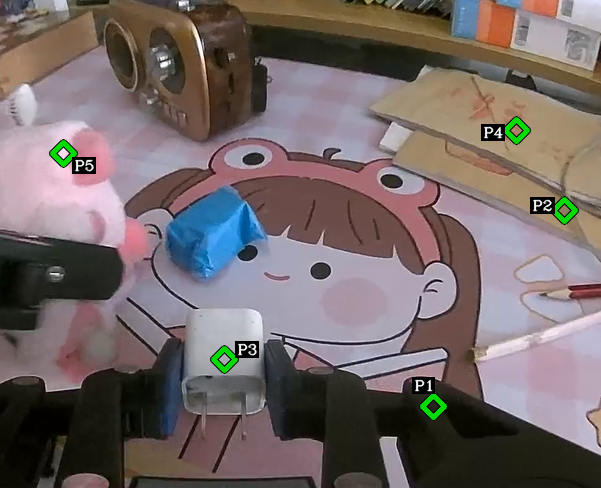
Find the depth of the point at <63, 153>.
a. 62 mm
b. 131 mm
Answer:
b
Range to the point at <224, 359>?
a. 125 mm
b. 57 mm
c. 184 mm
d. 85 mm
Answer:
a
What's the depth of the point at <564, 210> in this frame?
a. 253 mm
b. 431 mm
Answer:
a
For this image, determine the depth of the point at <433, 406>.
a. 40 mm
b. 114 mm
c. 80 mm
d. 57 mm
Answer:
c
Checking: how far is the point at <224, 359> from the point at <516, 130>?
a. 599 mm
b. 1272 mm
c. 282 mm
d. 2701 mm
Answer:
c
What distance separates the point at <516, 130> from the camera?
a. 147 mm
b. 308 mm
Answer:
b
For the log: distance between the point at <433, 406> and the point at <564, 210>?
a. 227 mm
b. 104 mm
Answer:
a
